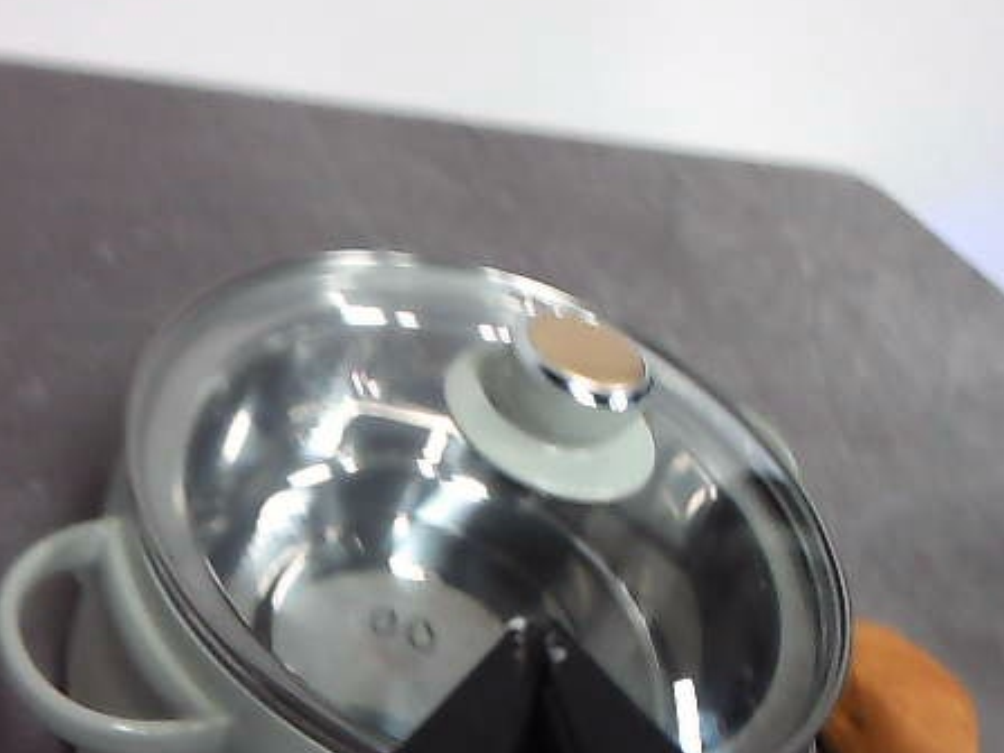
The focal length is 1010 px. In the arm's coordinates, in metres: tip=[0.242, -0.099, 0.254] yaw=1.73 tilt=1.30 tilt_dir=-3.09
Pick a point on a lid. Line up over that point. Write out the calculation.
Lid: pixel (393, 453)
Spot straight below the gripper: below the picture
Gap right in the picture ≈ -0.004 m
Gap up in the picture ≈ 0.231 m
Picture right, in the arm's axes = (cos(yaw), sin(yaw)) = (cos(1.73), sin(1.73)) = (-0.159, 0.987)
Picture up, in the arm's axes = (-sin(yaw), cos(yaw)) = (-0.987, -0.159)
Move = gap right * picture right + gap up * picture up = -0.004 * (-0.159, 0.987) + 0.231 * (-0.987, -0.159) = (-0.227, -0.041) m
New position = tip + move = (0.242, -0.099) + (-0.227, -0.041) = (0.015, -0.140) m
Length of the move = sqrt((-0.227)^2 + (-0.041)^2) = 0.231 m
Already lined up (within 0.02 m)? 0.231 >= 0.02, so no
